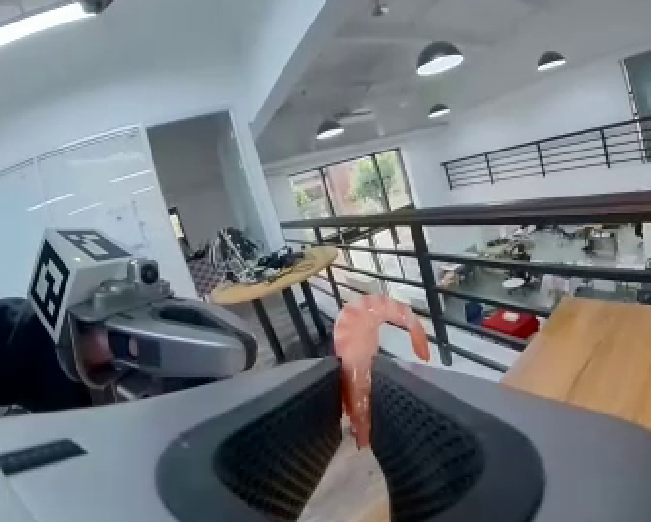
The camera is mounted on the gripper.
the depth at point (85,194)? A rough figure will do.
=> About 206 cm
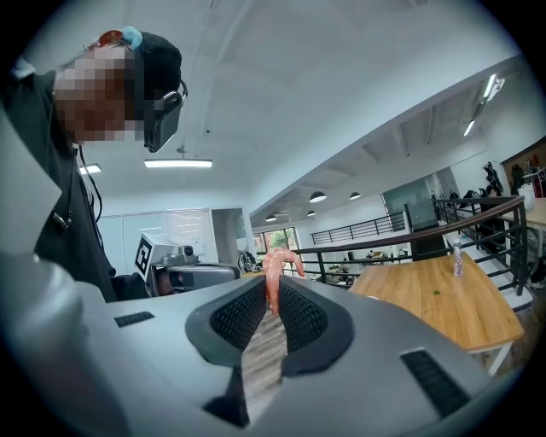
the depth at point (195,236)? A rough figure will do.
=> About 244 cm
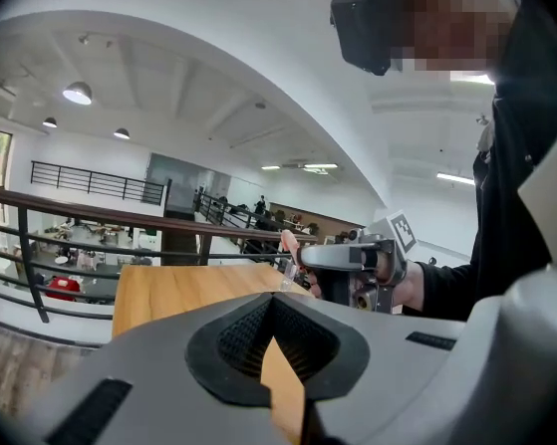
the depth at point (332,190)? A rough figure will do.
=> About 456 cm
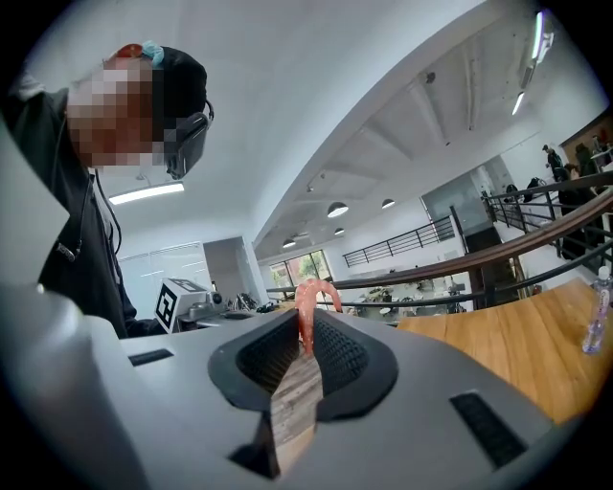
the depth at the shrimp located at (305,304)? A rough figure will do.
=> About 11 cm
